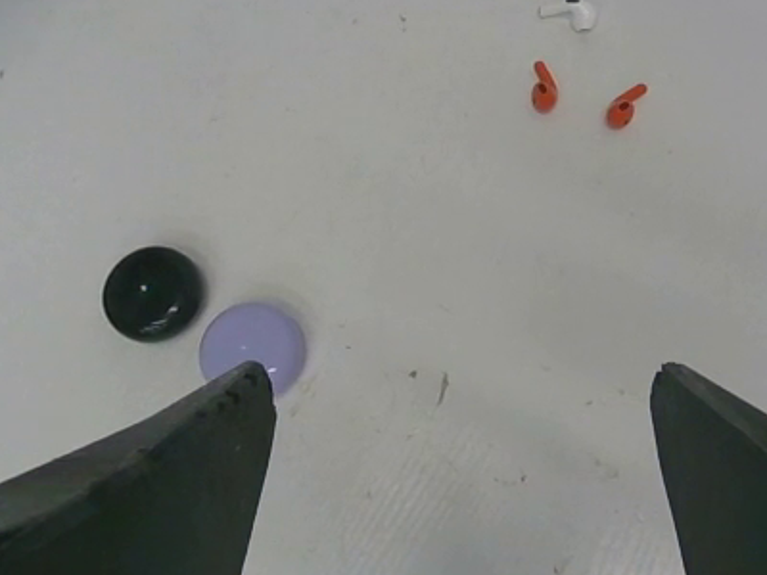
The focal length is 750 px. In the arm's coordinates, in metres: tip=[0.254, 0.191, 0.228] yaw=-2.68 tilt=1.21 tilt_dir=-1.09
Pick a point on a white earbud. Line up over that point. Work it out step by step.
White earbud: pixel (580, 12)
Spot straight below the gripper: (489, 476)
Gap right in the image: about 0.053 m
Gap up in the image: about 0.251 m
Image right, in the arm's axes = (cos(yaw), sin(yaw)) = (cos(-2.68), sin(-2.68)) = (-0.895, -0.445)
Image up, in the arm's axes = (-sin(yaw), cos(yaw)) = (0.445, -0.895)
Move = gap right * image right + gap up * image up = 0.053 * (-0.895, -0.445) + 0.251 * (0.445, -0.895) = (0.064, -0.248) m
New position = tip + move = (0.254, 0.191) + (0.064, -0.248) = (0.318, -0.057) m
Length of the move = sqrt(0.064^2 + (-0.248)^2) = 0.256 m
Lined up already (within 0.02 m)? 0.256 >= 0.02, so no
